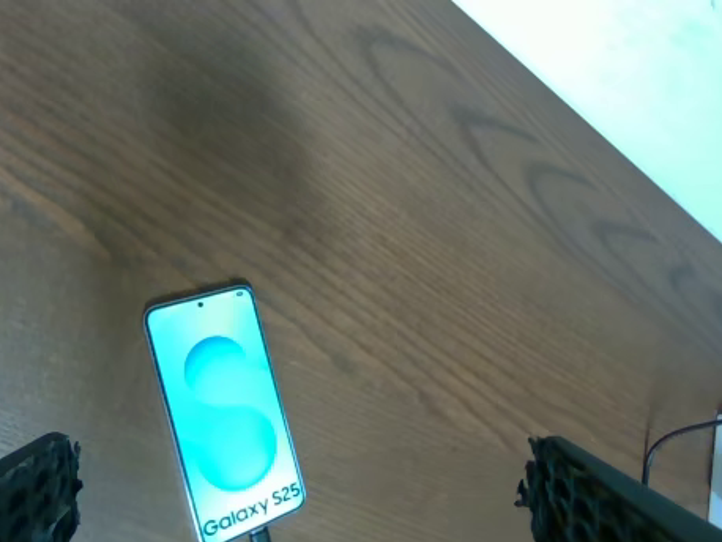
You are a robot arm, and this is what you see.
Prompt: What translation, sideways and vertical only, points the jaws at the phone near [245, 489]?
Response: left 33mm, then down 175mm

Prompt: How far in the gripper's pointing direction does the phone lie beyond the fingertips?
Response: 152mm

